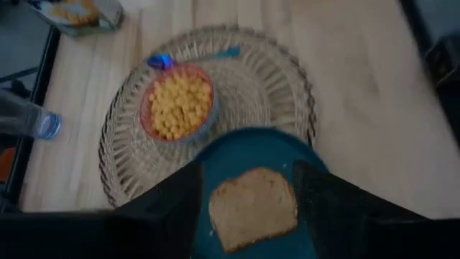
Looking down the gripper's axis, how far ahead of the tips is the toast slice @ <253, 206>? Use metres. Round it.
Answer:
around 0.15 metres
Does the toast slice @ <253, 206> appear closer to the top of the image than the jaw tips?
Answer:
no
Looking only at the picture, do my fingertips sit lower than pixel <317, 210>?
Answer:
no
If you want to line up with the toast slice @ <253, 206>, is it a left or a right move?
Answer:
right
